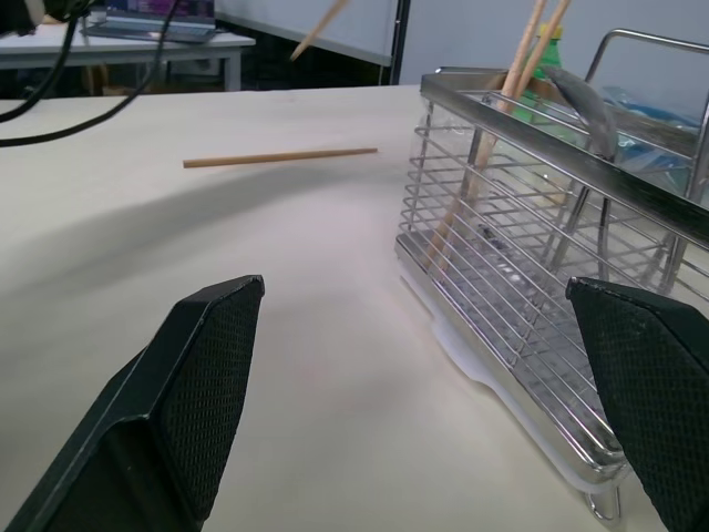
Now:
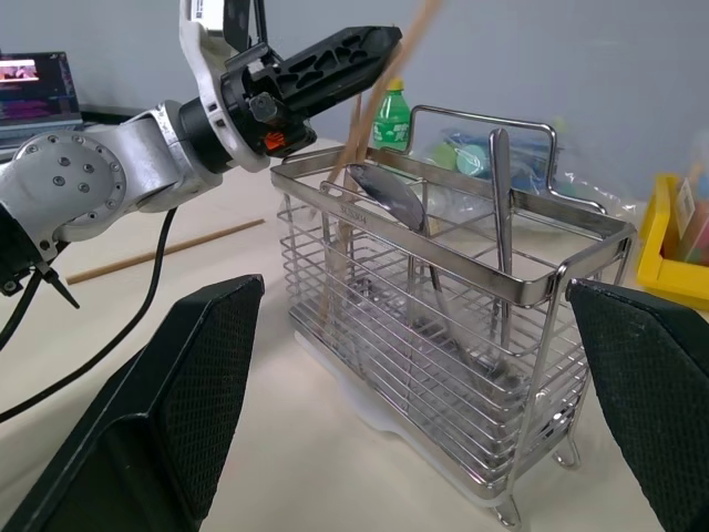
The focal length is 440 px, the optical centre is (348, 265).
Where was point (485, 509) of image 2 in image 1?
[577, 493]
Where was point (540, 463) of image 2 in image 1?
hidden
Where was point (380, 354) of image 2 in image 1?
[500, 298]
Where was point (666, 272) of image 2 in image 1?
out of view
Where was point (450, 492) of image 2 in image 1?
[543, 464]
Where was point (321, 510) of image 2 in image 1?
[399, 438]
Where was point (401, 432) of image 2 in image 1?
[498, 388]
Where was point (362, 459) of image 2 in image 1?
[450, 402]
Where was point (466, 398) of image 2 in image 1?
hidden
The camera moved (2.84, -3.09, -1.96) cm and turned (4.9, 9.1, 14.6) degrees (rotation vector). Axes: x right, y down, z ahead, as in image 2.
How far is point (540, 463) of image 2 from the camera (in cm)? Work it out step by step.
Match in image 1: hidden, so can't triangulate
Estimated depth ≈ 24.1 cm
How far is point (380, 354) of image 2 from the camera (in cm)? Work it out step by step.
Match in image 1: (500, 298)
Lens distortion: small
With the camera's turn undone = (500, 298) rotated by (-4.9, -9.1, -14.6) degrees = (435, 304)
Shift in x = 435 − 380 = 55 px
Pixels from centre = 435 − 348 = 87 px
Depth = (focal length × move right − pixels from centre × move ahead) / shift = (440 × 2.84 − 87 × (-1.96)) / 55 = (1249.6 − (-170.52)) / 55 = 1420.12 / 55 = 25.8 cm
